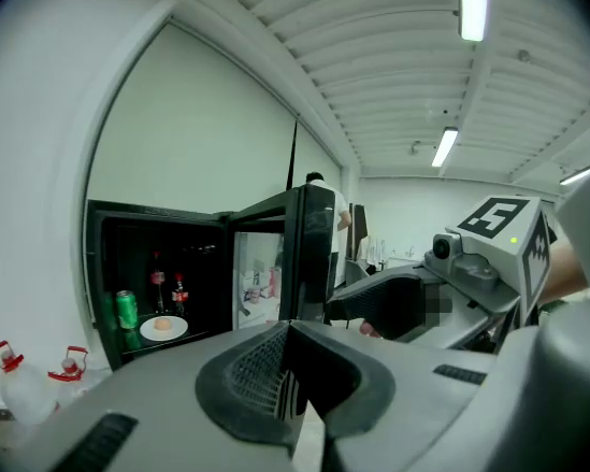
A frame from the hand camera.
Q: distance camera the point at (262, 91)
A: 136 centimeters
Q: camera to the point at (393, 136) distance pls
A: 239 centimeters
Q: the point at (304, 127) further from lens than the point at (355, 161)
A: No
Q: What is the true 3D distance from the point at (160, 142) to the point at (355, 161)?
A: 368 centimeters
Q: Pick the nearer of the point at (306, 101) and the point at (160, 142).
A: The point at (160, 142)
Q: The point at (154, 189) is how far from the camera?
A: 75 centimeters
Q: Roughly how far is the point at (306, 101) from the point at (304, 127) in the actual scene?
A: 40 centimeters
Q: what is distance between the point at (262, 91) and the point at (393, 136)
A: 233 centimeters
